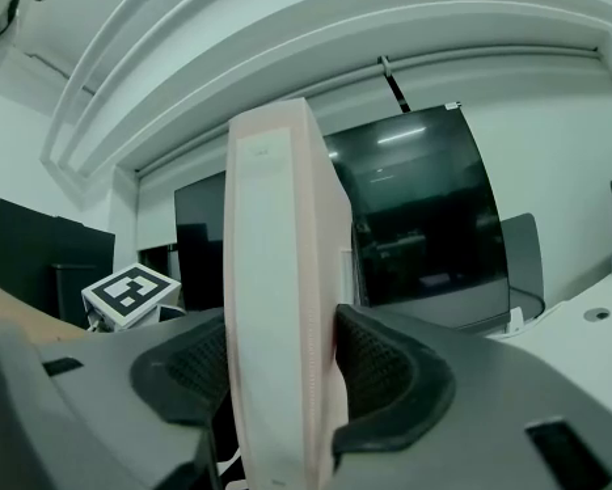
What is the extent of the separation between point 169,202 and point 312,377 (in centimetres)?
135.0

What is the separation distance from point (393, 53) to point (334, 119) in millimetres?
426

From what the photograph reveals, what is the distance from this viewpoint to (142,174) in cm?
118.2

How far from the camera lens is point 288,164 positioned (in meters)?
0.083

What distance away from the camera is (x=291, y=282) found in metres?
0.081

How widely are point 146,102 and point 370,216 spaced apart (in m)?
1.392

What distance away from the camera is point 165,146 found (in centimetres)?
98.2

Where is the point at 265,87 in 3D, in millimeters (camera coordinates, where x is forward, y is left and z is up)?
(723, 181, 725)

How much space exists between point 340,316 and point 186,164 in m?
1.303

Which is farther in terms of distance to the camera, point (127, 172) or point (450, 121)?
point (127, 172)

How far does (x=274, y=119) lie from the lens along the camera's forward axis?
8.3cm

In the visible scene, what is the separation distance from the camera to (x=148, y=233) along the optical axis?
1137mm

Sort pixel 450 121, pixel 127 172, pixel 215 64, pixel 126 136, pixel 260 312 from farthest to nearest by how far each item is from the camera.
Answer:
pixel 127 172, pixel 126 136, pixel 215 64, pixel 450 121, pixel 260 312

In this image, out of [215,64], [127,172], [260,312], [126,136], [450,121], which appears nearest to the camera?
[260,312]

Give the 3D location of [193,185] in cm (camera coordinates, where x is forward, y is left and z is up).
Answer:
(39.2, 25.6, 12.9)

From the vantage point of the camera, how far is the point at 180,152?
1.025 metres

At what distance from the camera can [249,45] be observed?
611mm

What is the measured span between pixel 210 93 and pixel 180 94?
0.993 feet

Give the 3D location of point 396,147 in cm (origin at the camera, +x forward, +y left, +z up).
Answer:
(27.1, -14.4, 14.7)

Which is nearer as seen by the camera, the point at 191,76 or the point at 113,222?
the point at 191,76

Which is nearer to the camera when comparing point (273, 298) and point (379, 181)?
point (273, 298)

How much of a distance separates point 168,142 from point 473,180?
1427 millimetres

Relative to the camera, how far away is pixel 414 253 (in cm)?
27.4
